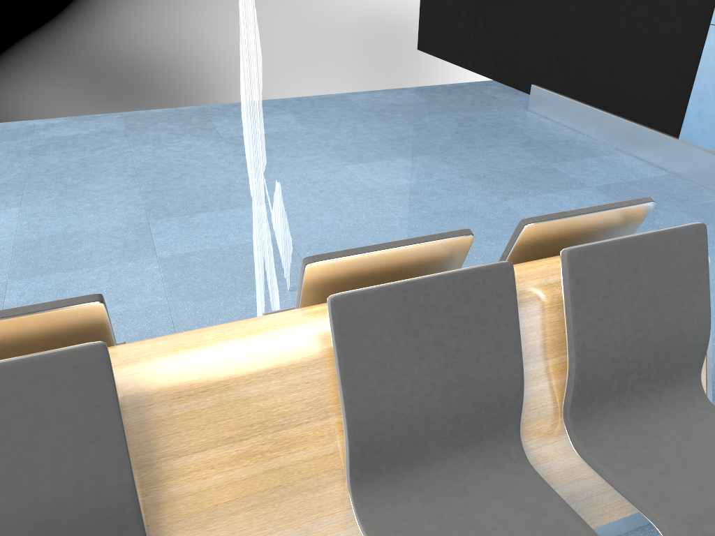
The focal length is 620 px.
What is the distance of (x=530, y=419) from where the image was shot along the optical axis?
1.72 metres

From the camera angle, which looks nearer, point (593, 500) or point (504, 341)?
point (504, 341)

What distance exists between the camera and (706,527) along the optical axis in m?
1.47

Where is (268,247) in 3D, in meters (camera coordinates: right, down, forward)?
(-0.38, -0.09, 2.63)

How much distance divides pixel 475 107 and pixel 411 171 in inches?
76.2

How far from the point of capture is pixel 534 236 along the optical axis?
1819 mm

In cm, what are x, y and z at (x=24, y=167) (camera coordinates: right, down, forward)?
(-245, -74, 456)

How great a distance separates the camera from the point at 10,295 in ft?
9.99

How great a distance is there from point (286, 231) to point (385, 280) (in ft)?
4.38

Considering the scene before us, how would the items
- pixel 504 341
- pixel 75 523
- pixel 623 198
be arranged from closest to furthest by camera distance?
pixel 75 523, pixel 504 341, pixel 623 198

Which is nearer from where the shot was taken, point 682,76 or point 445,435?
point 445,435

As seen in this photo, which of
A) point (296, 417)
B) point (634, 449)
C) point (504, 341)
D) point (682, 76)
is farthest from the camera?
point (682, 76)

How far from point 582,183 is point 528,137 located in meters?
1.04

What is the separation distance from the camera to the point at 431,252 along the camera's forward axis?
5.57ft

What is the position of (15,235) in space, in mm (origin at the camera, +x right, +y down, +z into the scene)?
(-1991, -189, 3608)

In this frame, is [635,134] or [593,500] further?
[635,134]

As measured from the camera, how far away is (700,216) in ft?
13.0

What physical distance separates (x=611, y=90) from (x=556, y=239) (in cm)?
429

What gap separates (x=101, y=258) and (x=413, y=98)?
13.2 ft

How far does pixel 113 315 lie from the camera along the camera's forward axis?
2.90 metres

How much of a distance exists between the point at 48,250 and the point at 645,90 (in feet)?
15.4

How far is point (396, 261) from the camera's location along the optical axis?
5.48 ft

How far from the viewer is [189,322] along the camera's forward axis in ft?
9.39
